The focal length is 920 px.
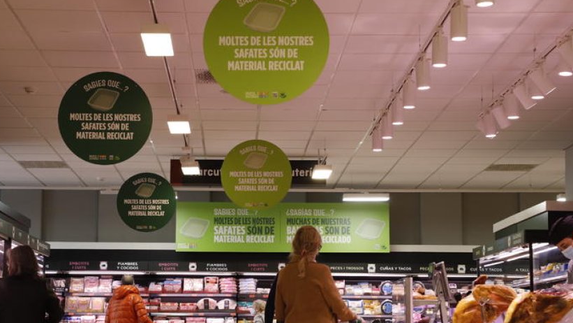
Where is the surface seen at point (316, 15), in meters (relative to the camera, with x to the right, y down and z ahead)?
(0.19, -0.93, 5.86)

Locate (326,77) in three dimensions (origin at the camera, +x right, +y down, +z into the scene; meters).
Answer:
(0.42, -0.89, 9.86)

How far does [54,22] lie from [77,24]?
0.21 metres

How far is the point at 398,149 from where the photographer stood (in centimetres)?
1338

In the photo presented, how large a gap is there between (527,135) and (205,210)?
5.61 metres

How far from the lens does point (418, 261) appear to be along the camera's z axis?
52.0 ft

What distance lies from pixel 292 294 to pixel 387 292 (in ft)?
33.1

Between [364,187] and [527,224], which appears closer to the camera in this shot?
[527,224]

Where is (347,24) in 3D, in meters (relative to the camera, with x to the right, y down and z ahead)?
(0.54, -1.22, 8.22)

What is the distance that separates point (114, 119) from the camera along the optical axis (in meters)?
8.02

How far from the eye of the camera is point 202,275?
1570 cm

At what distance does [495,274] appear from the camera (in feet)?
45.9

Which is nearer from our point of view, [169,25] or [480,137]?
[169,25]

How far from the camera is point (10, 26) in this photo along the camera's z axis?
8244 mm

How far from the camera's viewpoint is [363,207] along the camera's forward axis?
15780 millimetres

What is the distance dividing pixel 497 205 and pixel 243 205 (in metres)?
7.61

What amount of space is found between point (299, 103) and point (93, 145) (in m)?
3.53

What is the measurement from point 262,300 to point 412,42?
23.2 ft

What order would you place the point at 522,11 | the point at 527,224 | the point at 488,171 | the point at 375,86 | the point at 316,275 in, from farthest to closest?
the point at 488,171 > the point at 527,224 > the point at 375,86 > the point at 522,11 > the point at 316,275

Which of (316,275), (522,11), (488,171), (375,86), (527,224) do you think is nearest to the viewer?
(316,275)

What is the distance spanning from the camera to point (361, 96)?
1066 centimetres

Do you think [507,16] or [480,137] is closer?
[507,16]

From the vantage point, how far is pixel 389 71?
31.7 feet
